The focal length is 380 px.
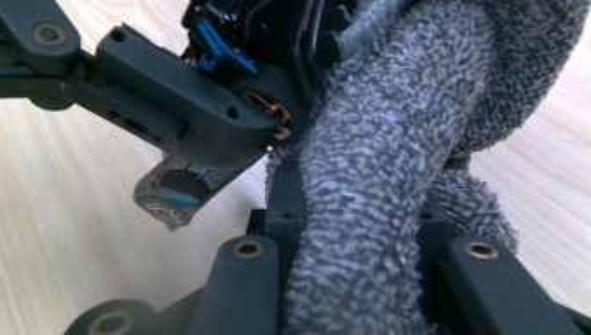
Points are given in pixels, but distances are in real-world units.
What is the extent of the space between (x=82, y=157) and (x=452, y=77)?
265 millimetres

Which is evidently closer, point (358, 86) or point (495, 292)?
point (495, 292)

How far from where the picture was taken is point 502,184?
218mm

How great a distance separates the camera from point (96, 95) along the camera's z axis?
81 mm

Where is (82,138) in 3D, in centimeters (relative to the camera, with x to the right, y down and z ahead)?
(-15.6, -2.1, 28.3)

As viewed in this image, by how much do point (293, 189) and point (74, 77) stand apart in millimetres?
51

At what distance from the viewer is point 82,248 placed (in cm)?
23.1

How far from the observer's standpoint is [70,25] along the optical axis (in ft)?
0.250

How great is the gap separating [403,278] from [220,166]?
5.3 cm

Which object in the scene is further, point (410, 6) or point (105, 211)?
point (105, 211)

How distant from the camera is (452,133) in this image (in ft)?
0.279

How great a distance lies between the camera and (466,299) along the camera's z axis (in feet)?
0.197

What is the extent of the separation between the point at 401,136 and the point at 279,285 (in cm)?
3.7

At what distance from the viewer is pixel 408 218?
0.071 m

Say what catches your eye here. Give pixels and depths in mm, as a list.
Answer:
- grey sock [384,211]: 69 mm

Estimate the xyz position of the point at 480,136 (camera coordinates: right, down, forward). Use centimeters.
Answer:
(5.3, -0.9, 10.6)

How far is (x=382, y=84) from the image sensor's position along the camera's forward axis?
79 mm

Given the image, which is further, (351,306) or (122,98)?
(122,98)
